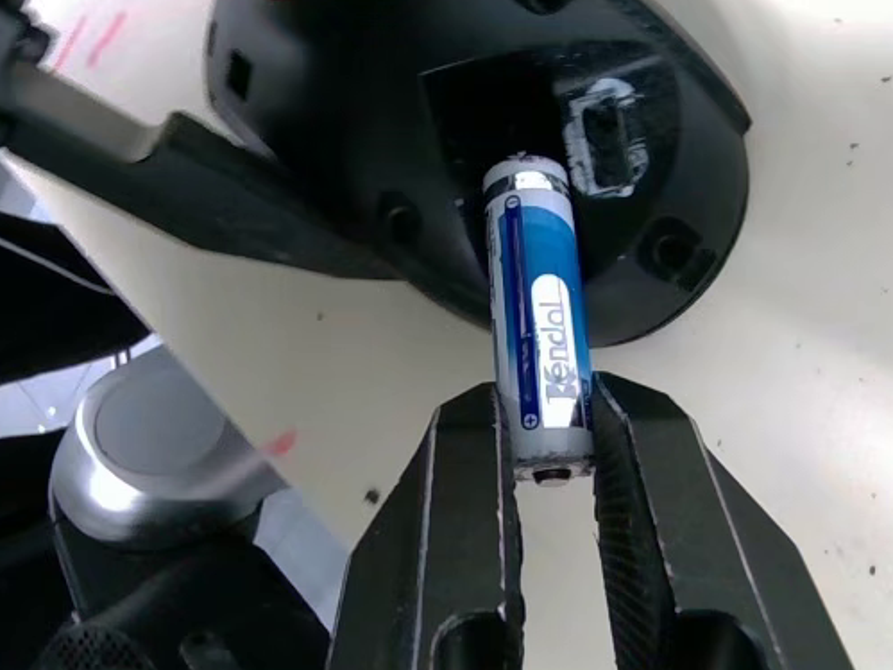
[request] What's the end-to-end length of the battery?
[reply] 4.9 centimeters
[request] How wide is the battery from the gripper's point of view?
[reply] 1.3 centimeters
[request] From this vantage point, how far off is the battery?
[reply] 9.3 centimeters
